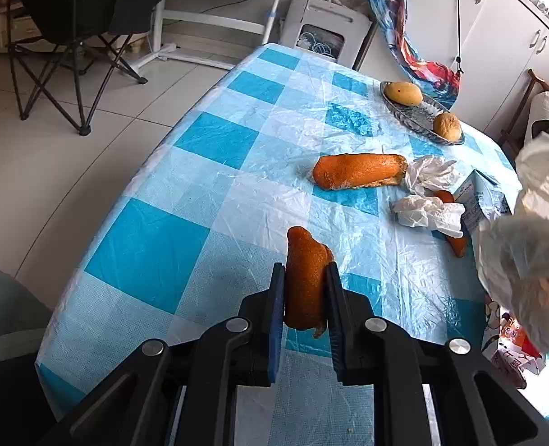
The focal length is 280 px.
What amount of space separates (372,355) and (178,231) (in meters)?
0.119

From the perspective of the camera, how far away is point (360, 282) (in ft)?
0.518

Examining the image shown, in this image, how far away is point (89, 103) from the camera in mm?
833

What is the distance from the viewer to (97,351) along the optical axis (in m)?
0.098

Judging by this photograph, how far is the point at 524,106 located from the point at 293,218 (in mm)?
1545

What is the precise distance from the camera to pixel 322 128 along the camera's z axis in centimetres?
25.5

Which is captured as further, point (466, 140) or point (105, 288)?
point (466, 140)

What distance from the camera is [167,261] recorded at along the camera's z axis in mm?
137

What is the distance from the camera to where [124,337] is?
0.349ft

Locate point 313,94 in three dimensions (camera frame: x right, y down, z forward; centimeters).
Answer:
(4.4, -14.9, 29.7)

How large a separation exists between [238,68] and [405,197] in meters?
0.241

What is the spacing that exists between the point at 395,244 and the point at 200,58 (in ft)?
4.562

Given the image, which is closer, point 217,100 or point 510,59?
point 217,100

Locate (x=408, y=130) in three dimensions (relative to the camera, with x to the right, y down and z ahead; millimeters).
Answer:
(168, -116, 309)

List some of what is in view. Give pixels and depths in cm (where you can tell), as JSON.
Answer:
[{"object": "black folding chair", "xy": [73, 11]}, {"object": "long orange peel", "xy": [357, 169], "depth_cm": 19.6}, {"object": "blue-checked table", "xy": [213, 187], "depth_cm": 17.5}]

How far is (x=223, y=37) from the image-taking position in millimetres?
1211

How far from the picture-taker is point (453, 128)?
301 millimetres

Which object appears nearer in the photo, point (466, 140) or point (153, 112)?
point (466, 140)
